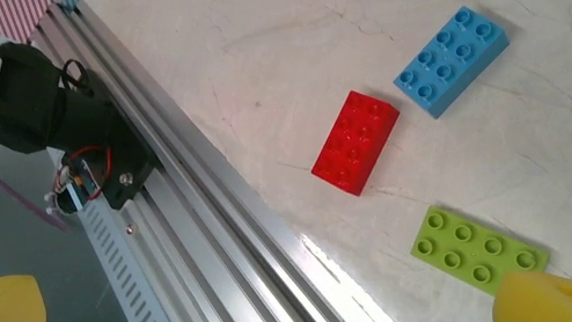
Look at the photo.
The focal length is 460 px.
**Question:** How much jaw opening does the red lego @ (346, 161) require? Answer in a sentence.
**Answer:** It's about 1.4 inches across.

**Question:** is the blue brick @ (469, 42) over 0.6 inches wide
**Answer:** Yes

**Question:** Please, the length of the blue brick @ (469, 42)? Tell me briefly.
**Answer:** 2.4 inches end to end.

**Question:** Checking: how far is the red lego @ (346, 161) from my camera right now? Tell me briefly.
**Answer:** Around 11.8 inches.

